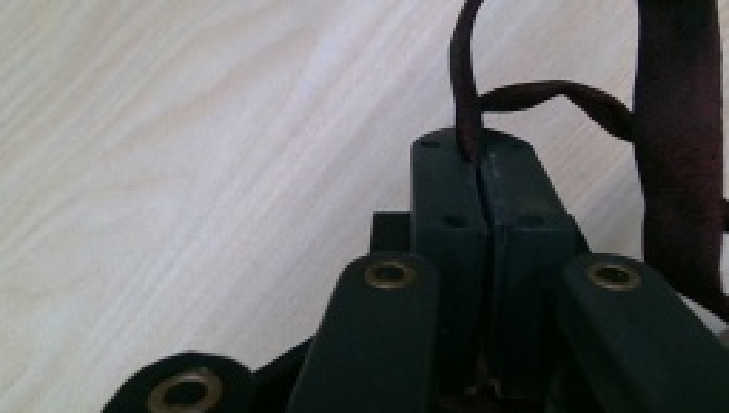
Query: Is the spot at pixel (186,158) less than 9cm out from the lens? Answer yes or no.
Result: no
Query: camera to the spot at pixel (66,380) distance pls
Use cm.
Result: 18.4
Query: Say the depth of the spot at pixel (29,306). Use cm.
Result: 19.1
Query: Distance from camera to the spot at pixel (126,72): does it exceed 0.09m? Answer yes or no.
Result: yes
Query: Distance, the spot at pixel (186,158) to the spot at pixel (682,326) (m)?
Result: 0.154
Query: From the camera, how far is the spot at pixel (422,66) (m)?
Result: 0.178
